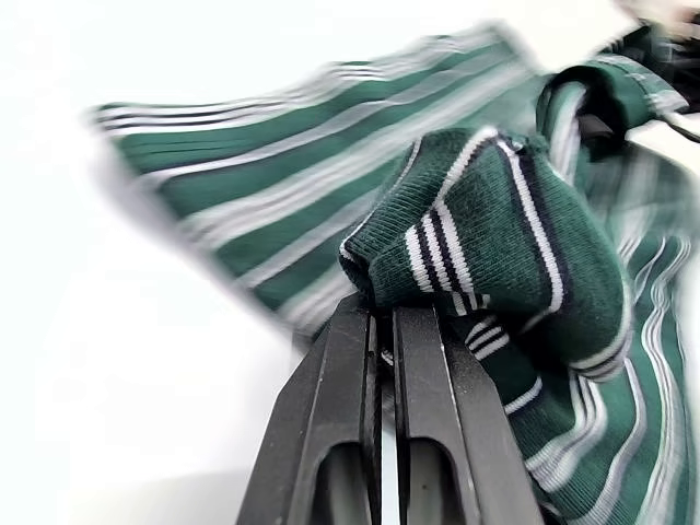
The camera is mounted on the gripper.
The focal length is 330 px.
I want to know how far the surface at (10, 310) is from the camera. Measure in m. Tell me briefly. About 0.112 m.
Of the surface at (198, 486) and the surface at (358, 132), which sits deeper in the scene? Answer in a sentence. My answer is the surface at (358, 132).
Compared with the surface at (435, 194), is the surface at (319, 149) closer to the camera? Answer yes or no. No.
How far are the surface at (319, 149) and the surface at (478, 397) from each other, in m? Answer in a sentence. I get 0.161 m.
